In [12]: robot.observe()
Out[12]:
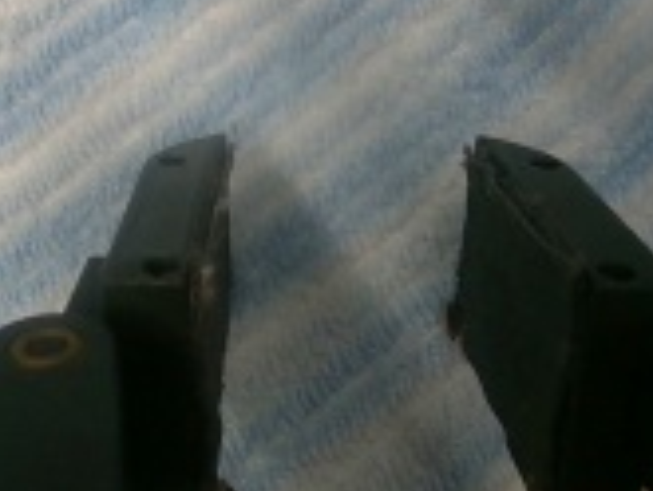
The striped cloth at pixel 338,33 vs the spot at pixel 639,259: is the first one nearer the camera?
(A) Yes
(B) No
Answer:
B
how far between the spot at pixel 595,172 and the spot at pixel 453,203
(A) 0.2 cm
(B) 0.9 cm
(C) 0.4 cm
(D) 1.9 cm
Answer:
D
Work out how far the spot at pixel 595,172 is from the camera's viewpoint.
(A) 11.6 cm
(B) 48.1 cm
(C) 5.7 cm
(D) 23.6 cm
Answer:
A
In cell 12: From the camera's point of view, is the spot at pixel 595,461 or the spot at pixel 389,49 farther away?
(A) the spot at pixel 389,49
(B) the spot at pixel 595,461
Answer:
A
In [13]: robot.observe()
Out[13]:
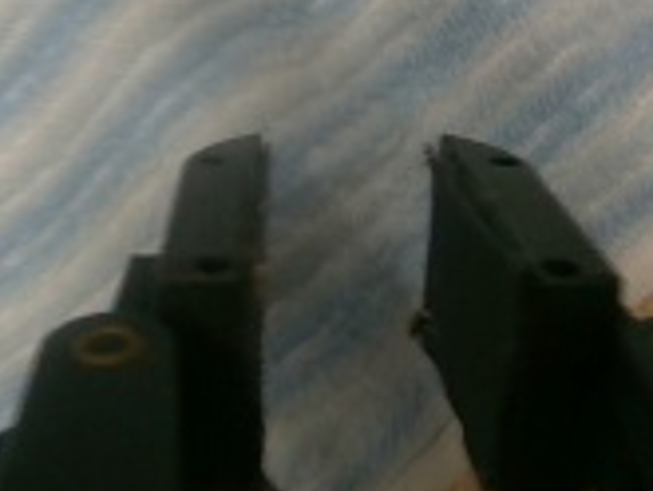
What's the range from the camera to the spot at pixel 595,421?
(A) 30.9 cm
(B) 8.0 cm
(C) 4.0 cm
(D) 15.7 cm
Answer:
B
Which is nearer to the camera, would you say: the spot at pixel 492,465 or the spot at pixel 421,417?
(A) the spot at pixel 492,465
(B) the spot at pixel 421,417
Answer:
A
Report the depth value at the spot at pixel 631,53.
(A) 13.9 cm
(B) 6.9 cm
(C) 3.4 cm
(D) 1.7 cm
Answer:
A
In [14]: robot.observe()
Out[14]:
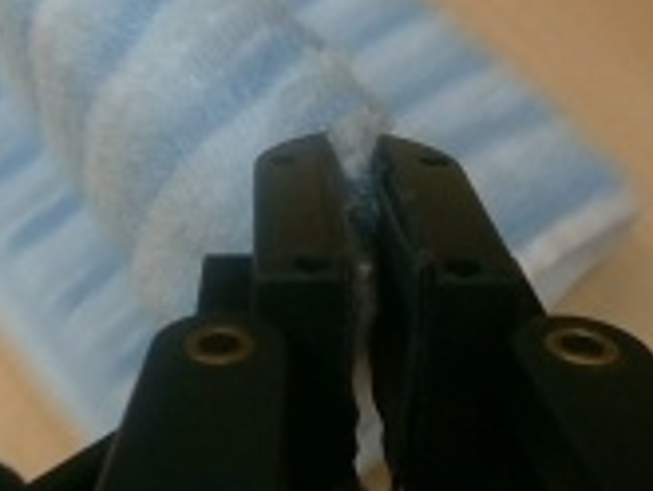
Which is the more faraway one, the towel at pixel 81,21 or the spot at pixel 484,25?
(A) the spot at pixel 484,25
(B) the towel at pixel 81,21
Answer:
A
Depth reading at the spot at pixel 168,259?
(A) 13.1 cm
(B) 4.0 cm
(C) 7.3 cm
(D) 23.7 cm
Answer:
A
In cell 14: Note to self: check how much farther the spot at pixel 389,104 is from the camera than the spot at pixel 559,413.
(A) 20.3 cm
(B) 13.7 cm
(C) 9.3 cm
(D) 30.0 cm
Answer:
B
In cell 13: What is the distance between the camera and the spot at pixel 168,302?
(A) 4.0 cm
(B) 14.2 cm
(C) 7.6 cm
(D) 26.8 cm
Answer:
C
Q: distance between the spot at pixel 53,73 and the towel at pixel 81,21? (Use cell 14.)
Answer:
1.2 cm
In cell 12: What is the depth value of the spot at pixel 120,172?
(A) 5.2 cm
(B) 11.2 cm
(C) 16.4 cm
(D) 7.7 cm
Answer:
B
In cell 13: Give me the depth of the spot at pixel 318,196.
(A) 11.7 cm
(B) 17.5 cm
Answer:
A
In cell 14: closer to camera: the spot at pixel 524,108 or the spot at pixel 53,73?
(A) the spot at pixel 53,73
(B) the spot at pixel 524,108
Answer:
A
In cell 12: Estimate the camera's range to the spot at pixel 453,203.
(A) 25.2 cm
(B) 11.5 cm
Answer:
B
